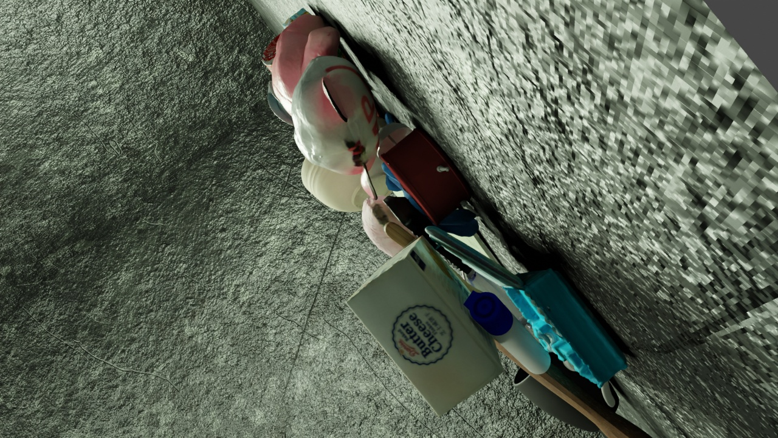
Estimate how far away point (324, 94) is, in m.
0.532
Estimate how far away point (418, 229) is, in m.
0.618
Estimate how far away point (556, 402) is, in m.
0.597
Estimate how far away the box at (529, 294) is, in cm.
52.7
